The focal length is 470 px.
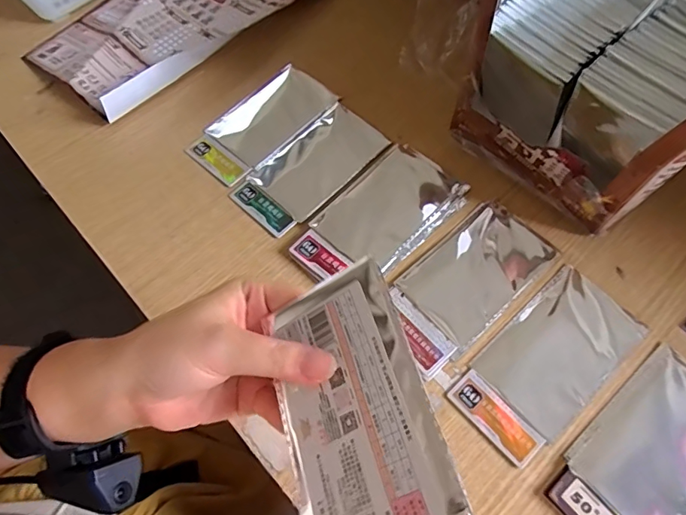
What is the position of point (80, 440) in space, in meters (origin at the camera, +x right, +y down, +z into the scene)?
(-0.154, 0.107, 0.271)

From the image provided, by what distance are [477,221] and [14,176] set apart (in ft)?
5.18

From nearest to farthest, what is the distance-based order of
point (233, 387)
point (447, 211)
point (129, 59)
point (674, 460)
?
1. point (233, 387)
2. point (674, 460)
3. point (447, 211)
4. point (129, 59)

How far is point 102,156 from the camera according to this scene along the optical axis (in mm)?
445

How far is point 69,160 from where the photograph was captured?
0.44 meters

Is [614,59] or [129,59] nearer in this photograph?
[614,59]

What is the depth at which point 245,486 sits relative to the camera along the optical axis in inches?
19.69

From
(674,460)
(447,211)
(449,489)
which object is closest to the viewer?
(449,489)

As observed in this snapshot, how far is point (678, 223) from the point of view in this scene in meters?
0.39

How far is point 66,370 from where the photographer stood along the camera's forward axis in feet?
0.83

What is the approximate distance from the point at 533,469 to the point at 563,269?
0.502ft

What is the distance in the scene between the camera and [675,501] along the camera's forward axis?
0.974ft

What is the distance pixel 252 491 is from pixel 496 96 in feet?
1.52

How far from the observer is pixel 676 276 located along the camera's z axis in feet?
1.20

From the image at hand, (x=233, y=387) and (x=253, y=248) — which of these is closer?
(x=233, y=387)

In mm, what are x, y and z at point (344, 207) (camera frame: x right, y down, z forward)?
(1, -43, 401)

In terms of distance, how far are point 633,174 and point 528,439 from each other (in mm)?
193

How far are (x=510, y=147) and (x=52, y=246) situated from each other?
173.1 centimetres

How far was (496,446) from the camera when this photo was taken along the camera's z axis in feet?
1.04

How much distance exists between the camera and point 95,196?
0.43 meters

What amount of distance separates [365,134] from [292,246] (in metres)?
0.13

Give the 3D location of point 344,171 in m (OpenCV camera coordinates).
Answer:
(0.001, -0.077, 0.416)
